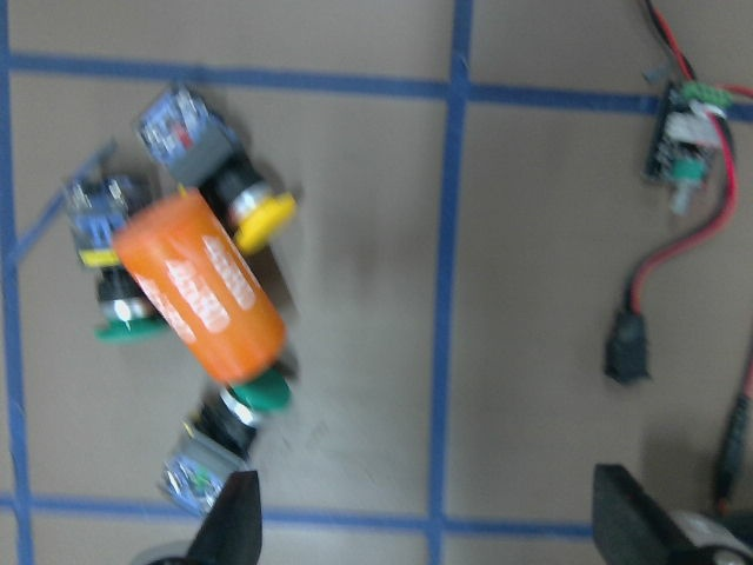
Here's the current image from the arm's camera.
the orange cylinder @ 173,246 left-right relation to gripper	Left.
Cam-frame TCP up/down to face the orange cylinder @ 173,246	Up.
